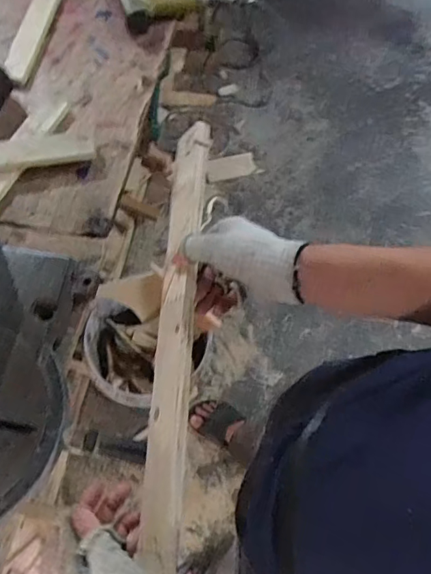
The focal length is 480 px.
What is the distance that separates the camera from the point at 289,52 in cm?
175.7

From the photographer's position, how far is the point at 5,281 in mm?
596

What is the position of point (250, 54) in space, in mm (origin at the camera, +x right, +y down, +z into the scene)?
(134, -892, 1846)

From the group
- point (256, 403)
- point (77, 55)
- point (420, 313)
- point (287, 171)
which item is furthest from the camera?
point (287, 171)

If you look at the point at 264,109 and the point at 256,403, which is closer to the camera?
the point at 256,403

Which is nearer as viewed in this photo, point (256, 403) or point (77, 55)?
point (77, 55)

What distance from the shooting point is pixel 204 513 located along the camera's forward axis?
1.199 m

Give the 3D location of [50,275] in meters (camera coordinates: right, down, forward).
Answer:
(-0.214, -0.015, 0.611)

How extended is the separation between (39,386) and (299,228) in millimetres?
1167

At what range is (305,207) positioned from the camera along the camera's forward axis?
1.599 m

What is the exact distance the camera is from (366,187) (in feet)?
5.365

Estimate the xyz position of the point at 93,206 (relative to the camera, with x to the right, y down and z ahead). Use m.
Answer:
(-0.184, -0.122, 0.714)

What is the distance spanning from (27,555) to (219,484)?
472mm

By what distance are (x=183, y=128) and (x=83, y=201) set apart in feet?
3.401

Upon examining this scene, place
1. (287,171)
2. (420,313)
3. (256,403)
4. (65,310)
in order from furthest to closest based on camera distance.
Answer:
(287,171), (256,403), (65,310), (420,313)

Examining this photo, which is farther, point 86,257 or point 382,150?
point 382,150

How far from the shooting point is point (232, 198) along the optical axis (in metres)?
1.594

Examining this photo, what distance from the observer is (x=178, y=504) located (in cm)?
42.0

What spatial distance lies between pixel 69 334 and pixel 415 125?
1.557 m

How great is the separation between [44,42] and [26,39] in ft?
0.100

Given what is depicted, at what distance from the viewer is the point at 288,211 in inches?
62.69

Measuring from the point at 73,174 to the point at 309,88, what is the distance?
1.297 m

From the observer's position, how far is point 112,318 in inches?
46.37
